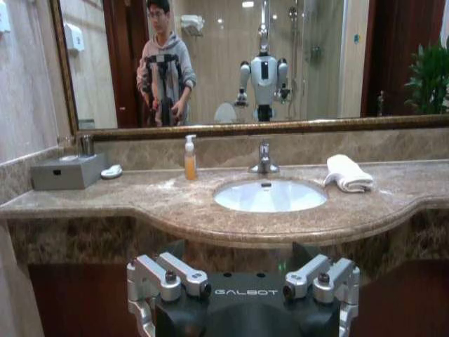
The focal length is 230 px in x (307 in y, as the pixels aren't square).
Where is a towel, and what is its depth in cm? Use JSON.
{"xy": [349, 173], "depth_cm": 75.3}
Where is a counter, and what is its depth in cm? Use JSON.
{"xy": [168, 200], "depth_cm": 78.6}
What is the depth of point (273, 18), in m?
2.771
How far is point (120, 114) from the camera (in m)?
2.135
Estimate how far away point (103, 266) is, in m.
0.905
